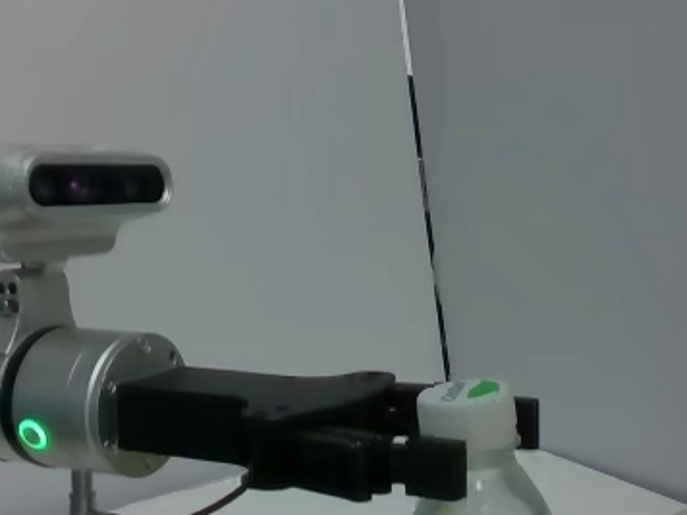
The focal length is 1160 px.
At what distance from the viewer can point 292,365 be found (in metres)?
0.952

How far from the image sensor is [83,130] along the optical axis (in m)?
0.878

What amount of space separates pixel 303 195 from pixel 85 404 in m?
0.530

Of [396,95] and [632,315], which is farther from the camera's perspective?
[396,95]

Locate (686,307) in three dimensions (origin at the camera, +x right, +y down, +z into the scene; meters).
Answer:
(0.210, 0.031, 0.709)

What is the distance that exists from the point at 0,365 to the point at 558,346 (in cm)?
48.6

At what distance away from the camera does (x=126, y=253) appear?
89.6 cm

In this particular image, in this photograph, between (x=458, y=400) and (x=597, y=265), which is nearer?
(x=458, y=400)

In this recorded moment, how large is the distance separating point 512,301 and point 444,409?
518 millimetres

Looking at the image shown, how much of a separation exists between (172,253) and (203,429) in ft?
1.673

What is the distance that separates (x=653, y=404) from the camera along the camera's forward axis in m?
0.753

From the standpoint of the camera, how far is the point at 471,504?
1.228 ft

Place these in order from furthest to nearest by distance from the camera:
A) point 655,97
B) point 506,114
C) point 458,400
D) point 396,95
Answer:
point 396,95 → point 506,114 → point 655,97 → point 458,400

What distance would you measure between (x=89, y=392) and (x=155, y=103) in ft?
1.634

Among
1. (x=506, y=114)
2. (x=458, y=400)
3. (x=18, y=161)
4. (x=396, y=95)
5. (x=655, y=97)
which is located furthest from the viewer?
(x=396, y=95)

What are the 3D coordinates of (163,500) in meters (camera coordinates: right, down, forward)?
(-0.137, 0.185, 0.890)

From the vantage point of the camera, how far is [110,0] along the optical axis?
0.880 metres

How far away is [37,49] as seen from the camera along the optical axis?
862 mm

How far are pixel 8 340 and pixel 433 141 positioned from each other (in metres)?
0.558

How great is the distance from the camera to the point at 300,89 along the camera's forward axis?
939mm

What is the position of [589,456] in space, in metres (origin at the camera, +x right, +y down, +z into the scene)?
(0.177, 0.143, 0.830)

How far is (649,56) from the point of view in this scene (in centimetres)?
70.1
